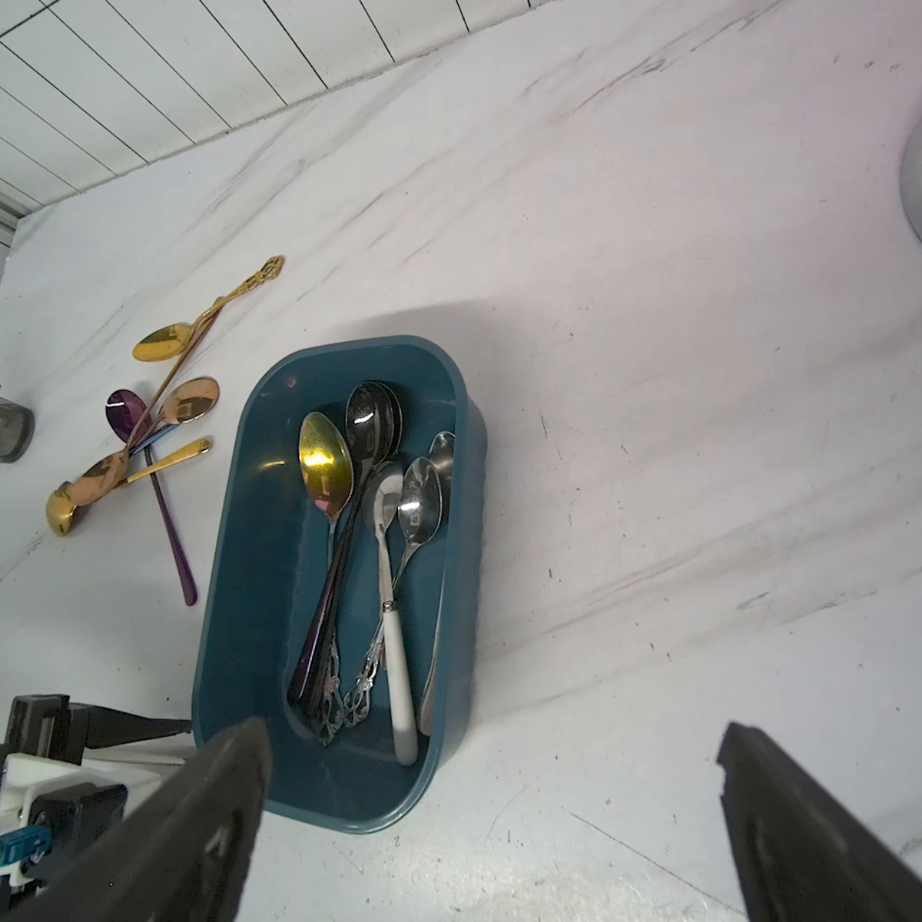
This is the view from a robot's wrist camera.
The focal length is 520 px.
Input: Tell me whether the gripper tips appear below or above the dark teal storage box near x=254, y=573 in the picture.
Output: The gripper tips appear below the dark teal storage box near x=254, y=573 in the picture.
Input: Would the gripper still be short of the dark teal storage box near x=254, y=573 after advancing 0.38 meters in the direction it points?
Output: no
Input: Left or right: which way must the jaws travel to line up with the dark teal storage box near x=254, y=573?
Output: Left, no doubt.
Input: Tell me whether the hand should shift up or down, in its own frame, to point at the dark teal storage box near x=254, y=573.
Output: Shift down.
